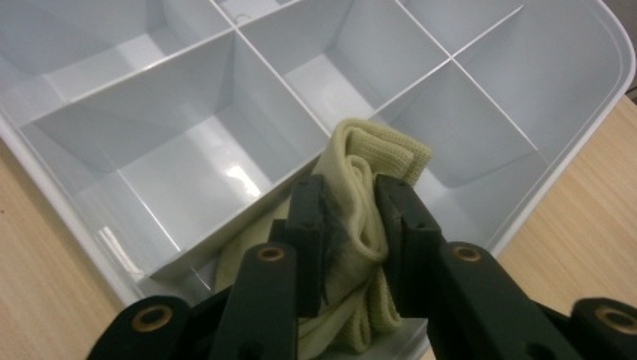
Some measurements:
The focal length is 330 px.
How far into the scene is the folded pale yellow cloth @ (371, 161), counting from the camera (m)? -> 0.108 m
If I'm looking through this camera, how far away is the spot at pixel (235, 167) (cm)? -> 16.8 cm
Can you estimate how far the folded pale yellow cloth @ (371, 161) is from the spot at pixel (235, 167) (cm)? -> 8.5 cm
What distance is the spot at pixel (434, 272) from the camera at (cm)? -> 6.7 cm
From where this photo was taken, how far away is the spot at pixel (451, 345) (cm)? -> 6.1 cm
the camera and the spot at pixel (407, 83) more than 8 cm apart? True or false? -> true
